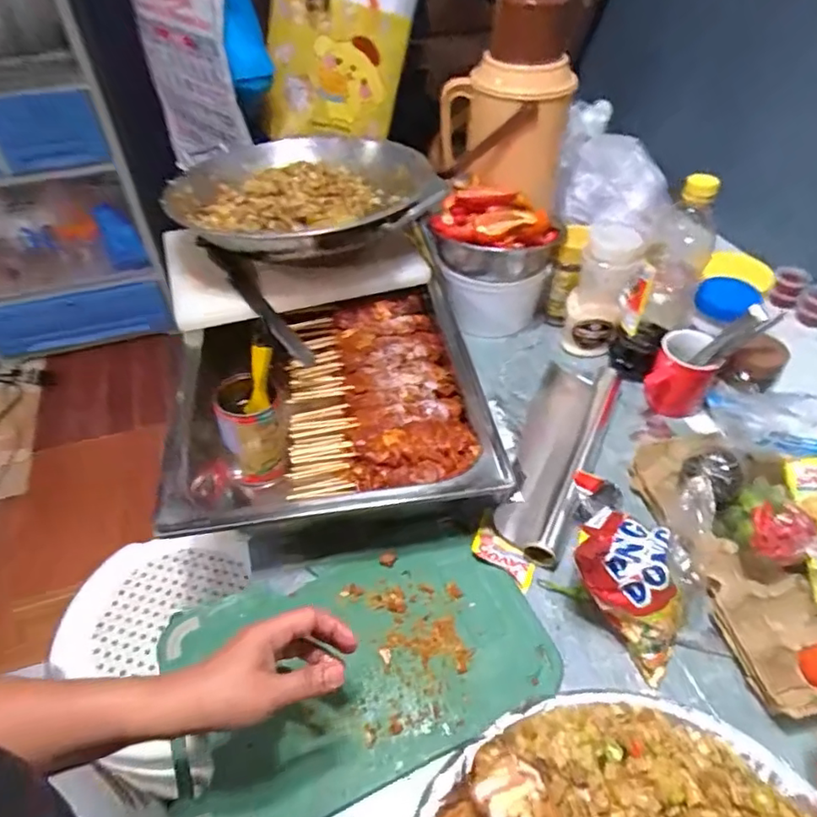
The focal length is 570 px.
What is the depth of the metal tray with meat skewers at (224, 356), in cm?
70.0
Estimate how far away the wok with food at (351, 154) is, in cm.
83.4
